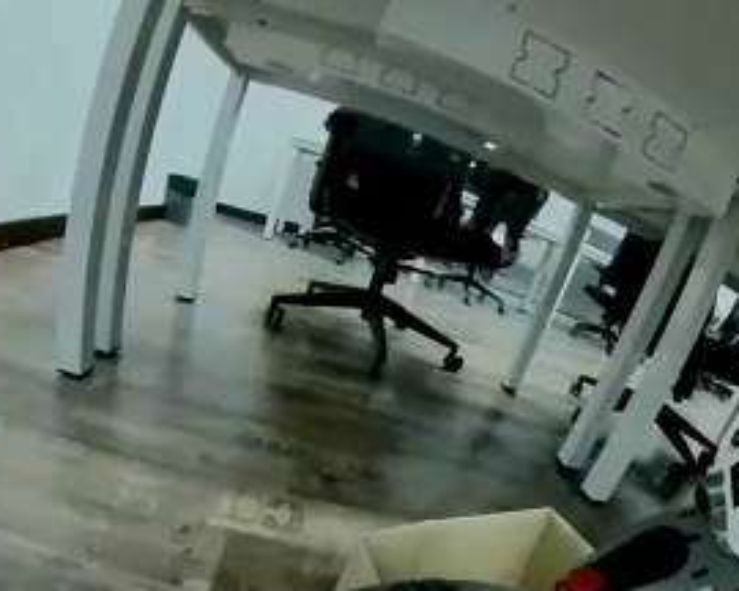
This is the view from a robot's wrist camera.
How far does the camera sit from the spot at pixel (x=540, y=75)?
51.5 cm
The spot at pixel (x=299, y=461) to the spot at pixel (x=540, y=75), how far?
68.7 cm
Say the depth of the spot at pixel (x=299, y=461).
66.0 cm
